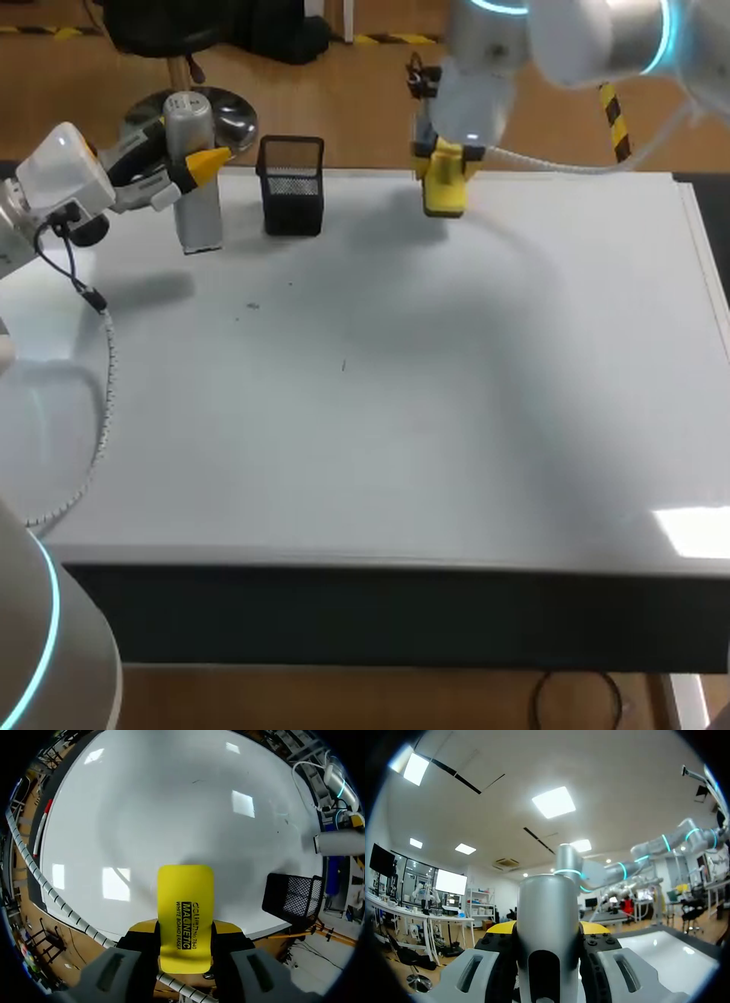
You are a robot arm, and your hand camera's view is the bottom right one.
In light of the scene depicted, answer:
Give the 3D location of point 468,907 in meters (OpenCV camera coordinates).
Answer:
(-3.054, 1.361, 3.611)

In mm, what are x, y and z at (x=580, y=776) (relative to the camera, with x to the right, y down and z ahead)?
(454, -1403, 1354)

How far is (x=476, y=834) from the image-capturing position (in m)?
2.498

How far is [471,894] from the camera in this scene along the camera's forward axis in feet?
11.560

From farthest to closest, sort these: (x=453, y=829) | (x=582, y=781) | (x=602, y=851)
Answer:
(x=602, y=851) → (x=453, y=829) → (x=582, y=781)

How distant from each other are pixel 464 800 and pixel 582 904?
5.135 metres

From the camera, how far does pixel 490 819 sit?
6.993 ft

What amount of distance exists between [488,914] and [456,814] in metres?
3.729

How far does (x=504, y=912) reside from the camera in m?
4.967

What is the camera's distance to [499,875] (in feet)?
17.157

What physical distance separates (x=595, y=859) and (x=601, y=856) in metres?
0.249

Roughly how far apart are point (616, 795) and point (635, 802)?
483 mm

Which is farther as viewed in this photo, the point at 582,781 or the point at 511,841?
the point at 511,841

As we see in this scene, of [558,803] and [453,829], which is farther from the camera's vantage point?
[453,829]

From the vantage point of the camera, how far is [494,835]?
264.8 cm

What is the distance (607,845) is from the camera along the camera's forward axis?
130.57 inches

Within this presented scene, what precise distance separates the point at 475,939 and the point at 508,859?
9.293ft

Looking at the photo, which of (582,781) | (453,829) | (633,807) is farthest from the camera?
(453,829)

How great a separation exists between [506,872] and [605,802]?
4750mm

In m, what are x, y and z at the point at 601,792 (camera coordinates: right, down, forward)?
(0.869, -1.333, 1.610)

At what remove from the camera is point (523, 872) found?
522.7cm

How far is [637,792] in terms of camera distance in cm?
138.8

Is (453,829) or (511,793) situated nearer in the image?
(511,793)
